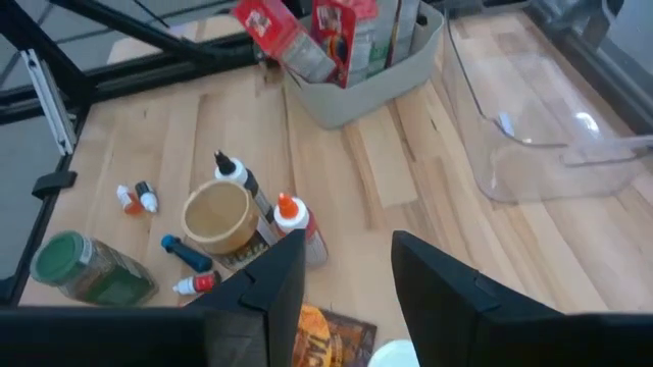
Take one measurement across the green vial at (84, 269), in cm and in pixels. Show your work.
Actual size ≈ 10.6 cm
Edges: (41, 247), (144, 300)
Apparent size = √((144 - 41)² + (300 - 247)²) = 116 px
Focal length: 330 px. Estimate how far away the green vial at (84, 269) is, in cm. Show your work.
Depth = focal length × actual size / apparent size = 330 × 10.6 / 116 = 30.2 cm
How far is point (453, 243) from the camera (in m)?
0.333
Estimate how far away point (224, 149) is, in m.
0.452
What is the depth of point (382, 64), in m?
0.434
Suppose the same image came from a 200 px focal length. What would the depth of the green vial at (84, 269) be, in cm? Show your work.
Depth = focal length × actual size / apparent size = 200 × 10.6 / 116 = 18.3 cm
